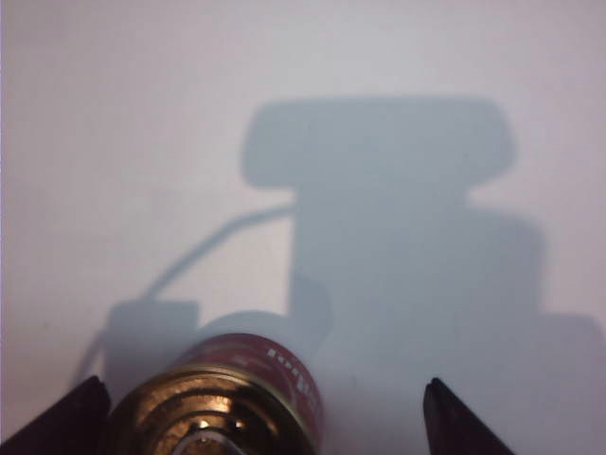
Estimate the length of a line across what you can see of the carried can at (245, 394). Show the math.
Real span: about 5.2 cm
Opposite edges: (129, 394), (319, 394)
Apparent span = 319 - 129 = 190 px
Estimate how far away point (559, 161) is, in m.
0.131
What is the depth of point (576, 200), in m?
0.131
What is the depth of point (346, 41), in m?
0.137
